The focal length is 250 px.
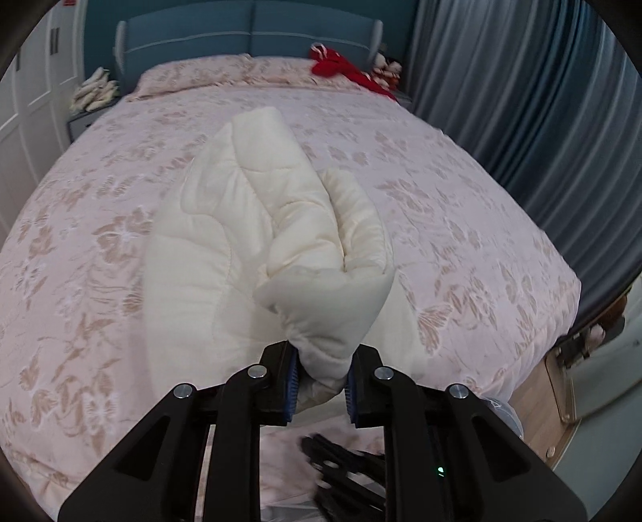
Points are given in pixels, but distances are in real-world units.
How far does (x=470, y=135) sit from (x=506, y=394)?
5.553ft

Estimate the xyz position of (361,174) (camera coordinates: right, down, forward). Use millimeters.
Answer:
(100, -217, 584)

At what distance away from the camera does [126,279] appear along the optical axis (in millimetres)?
292

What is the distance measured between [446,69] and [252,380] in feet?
7.29

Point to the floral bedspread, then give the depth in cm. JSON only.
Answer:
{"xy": [461, 225], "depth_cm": 53.0}

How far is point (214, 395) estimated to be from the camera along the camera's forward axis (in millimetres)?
69

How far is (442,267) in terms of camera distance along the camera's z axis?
42.2 centimetres

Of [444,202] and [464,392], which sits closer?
[464,392]

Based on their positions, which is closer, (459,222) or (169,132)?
(459,222)

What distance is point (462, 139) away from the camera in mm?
1404

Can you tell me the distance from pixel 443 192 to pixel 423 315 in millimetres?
432

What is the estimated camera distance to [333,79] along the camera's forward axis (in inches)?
48.77

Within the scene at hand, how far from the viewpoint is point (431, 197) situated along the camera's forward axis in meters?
0.58

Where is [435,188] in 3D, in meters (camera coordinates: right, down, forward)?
(0.323, -0.205, 0.625)

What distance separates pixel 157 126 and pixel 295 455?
0.99 metres

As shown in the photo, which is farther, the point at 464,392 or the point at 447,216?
the point at 447,216

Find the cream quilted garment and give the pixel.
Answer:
(257, 225)

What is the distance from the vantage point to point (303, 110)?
0.87 metres

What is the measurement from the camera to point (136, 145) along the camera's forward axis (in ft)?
1.78
